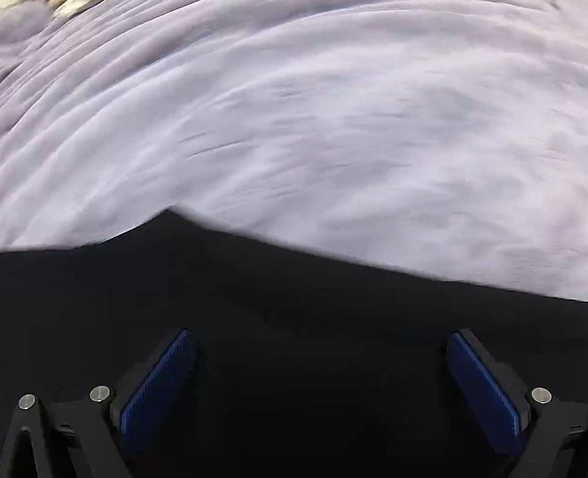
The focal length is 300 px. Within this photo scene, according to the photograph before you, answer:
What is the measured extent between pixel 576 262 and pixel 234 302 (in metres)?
0.189

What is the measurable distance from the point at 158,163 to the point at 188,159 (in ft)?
0.066

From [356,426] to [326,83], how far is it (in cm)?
19.4

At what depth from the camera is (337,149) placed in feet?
0.514

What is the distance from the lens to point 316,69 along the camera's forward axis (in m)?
0.186

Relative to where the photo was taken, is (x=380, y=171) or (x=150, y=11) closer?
(x=380, y=171)

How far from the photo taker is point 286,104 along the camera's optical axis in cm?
17.4

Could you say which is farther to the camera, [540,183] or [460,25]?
[460,25]

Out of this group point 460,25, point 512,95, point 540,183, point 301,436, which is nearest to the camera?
point 301,436

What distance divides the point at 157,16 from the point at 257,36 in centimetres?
14.2

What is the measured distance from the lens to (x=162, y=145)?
6.80 inches

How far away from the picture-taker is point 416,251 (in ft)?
0.428

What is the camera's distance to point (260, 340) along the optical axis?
0.117 m

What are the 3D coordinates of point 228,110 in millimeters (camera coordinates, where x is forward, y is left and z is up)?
(177, 43, 82)

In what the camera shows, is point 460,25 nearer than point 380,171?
No

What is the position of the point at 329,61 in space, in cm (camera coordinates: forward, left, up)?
(18.9, -2.3, 12.7)

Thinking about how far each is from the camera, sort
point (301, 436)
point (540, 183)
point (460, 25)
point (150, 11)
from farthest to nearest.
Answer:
point (150, 11) > point (460, 25) > point (540, 183) > point (301, 436)

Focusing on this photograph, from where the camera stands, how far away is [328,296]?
12.2cm

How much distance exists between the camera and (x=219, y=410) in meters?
0.110

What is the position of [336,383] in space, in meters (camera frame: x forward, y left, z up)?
(0.106, -0.015, -0.055)

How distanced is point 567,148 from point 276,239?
0.219 m

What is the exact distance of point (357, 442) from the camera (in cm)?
10.1

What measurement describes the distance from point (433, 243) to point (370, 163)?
5.3 cm
